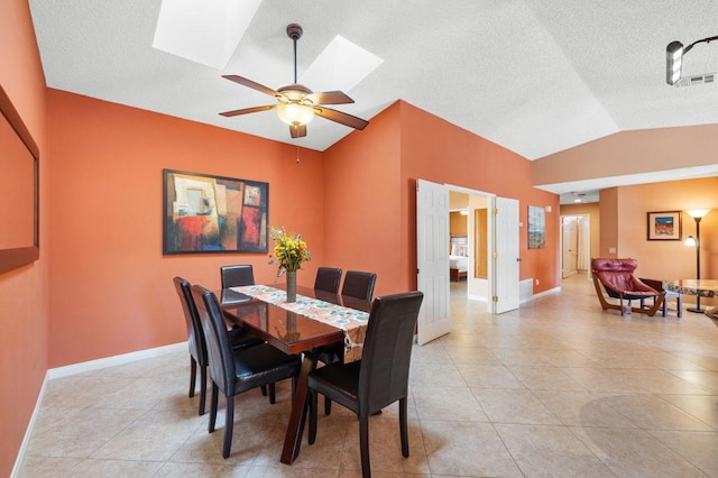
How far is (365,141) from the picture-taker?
408cm

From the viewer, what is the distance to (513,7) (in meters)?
2.44

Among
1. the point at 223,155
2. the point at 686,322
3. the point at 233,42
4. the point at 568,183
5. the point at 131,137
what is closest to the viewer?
the point at 233,42

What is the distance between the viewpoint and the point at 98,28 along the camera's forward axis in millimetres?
2250

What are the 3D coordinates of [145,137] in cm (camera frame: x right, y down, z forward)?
(-233, -111, 328)

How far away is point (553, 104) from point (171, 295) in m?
5.42

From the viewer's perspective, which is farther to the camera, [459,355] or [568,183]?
[568,183]

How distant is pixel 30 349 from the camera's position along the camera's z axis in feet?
6.78

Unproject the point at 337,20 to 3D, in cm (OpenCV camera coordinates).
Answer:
(-17, -171, 236)

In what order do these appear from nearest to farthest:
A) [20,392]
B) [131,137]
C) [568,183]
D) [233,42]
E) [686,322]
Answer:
[20,392] < [233,42] < [131,137] < [686,322] < [568,183]

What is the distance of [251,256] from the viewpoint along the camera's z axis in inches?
160

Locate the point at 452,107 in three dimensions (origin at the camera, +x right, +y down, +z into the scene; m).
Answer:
(1.20, -1.69, 3.86)

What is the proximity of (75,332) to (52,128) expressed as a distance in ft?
6.38

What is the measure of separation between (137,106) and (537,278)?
7.41 m

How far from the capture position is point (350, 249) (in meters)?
4.34

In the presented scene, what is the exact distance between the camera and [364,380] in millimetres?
1555

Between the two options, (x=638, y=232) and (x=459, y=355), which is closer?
(x=459, y=355)

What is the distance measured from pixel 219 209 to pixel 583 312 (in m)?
6.05

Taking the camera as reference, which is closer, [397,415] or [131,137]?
[397,415]

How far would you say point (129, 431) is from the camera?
80.3 inches

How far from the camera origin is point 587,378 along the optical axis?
2760 mm

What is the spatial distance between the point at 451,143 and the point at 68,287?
4.72m

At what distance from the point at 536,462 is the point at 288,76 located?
3595 mm
